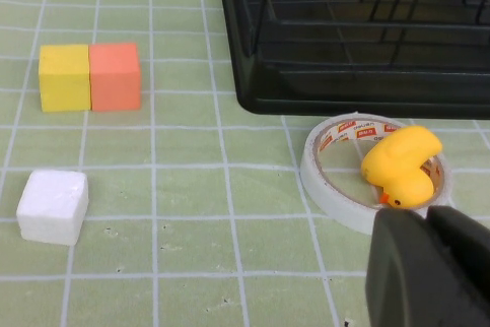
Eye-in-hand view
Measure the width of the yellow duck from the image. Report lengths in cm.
around 4.9 cm
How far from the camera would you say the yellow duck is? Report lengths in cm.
around 39.9 cm
